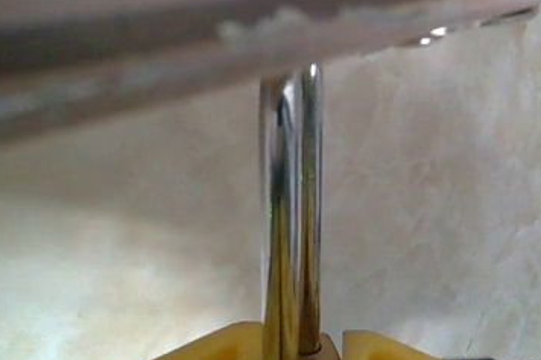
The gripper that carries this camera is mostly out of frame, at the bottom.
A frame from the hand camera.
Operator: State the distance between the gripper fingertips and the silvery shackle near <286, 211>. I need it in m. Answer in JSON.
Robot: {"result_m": 0.038}
